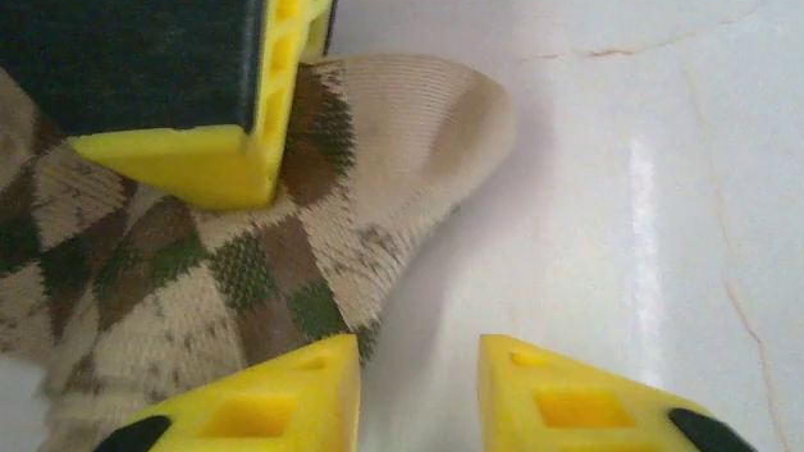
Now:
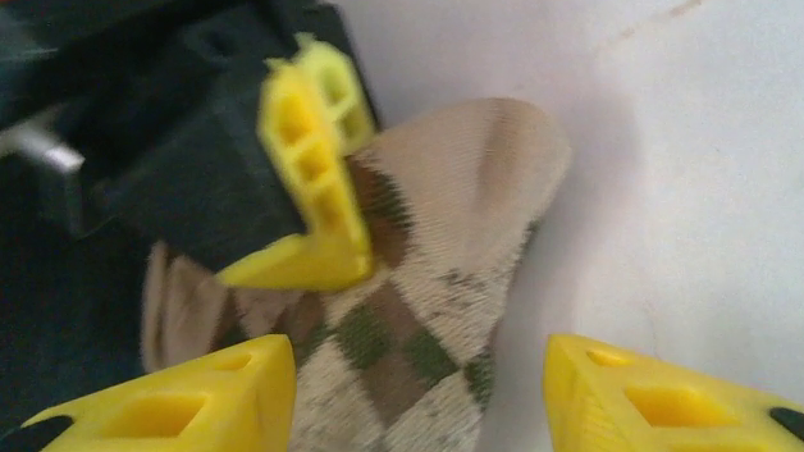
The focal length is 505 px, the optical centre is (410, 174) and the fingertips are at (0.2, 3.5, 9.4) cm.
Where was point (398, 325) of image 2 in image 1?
[293, 269]
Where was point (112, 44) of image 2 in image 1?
out of view
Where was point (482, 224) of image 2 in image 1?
[419, 188]
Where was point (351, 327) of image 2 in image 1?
[231, 257]
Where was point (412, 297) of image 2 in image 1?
[320, 241]
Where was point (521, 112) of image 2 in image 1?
[488, 90]
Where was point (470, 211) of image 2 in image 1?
[414, 171]
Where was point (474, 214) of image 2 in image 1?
[416, 175]
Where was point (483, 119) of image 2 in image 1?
[456, 83]
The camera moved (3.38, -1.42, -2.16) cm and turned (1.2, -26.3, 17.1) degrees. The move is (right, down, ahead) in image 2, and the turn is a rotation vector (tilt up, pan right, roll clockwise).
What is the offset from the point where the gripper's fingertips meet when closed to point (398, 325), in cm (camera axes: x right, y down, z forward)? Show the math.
Same point in image 1: (293, 269)
Lens distortion: small
Without the rotation = (293, 269) rotated by (-1.2, 26.3, -17.1) degrees = (561, 277)
Disparity in x = 561 − 398 = 163 px
Pixels from centre = 561 − 410 = 151 px
Depth = (focal length × move right − pixels from centre × move ahead) ÷ disparity = (505 × 3.38 − 151 × (-2.16)) ÷ 163 = (1706.9 − (-326.16)) ÷ 163 = 2033.06 ÷ 163 = 12.5 cm
Right of the camera = (x − centre x) × depth ÷ focal length = (398 − 410) × 12.5 ÷ 505 = -0.3 cm
Down from the camera = (y − centre y) × depth ÷ focal length = (325 − 174) × 12.5 ÷ 505 = 3.7 cm
Offset = (right, down, depth) − fingertips = (-0.3, 3.7, 12.5) − (0.2, 3.5, 9.4) = (-0.5, 0.2, 3.1) cm
Between the fingers? no
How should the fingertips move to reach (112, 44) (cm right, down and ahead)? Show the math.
Same point in image 1: out of view, so can't triangulate
Depth by eye ≈ 8.1 cm
Right of the camera = (x − centre x) × depth ÷ focal length = (112 − 410) × 8.1 ÷ 505 = -4.8 cm
Down from the camera = (y − centre y) × depth ÷ focal length = (44 − 174) × 8.1 ÷ 505 = -2.1 cm
Offset = (right, down, depth) − fingertips = (-4.8, -2.1, 8.1) − (0.2, 3.5, 9.4) = (-5.0, -5.6, -1.3) cm
Between the fingers? no
